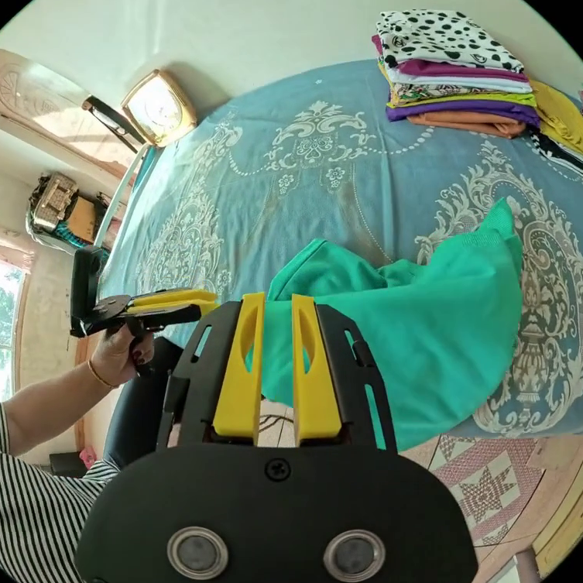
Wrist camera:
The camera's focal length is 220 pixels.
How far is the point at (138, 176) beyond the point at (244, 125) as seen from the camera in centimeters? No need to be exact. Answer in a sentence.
My estimate is 28 centimetres.
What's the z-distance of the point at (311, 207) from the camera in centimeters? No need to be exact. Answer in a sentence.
It's about 38 centimetres away.
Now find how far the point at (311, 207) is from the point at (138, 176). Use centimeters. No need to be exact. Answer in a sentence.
The distance is about 104 centimetres.
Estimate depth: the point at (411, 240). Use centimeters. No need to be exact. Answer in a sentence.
I'd estimate 29 centimetres.
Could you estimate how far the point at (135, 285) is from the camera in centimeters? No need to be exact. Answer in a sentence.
It's about 59 centimetres away.
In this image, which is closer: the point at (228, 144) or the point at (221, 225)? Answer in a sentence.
The closer one is the point at (221, 225).
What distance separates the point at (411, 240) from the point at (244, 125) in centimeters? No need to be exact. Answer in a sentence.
They're about 63 centimetres apart.
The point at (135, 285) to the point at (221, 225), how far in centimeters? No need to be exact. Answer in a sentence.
The distance is about 39 centimetres.
